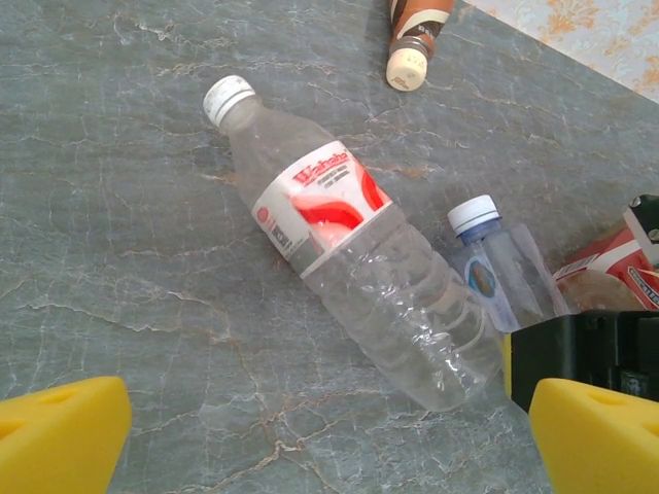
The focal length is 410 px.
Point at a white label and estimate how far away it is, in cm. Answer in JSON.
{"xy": [323, 198], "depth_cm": 20.9}
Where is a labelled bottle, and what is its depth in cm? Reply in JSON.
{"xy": [394, 293], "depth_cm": 21.1}
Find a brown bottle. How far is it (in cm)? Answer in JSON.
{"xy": [417, 20], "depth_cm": 33.1}
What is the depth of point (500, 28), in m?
0.44
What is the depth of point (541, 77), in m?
0.43
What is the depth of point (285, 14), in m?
0.33
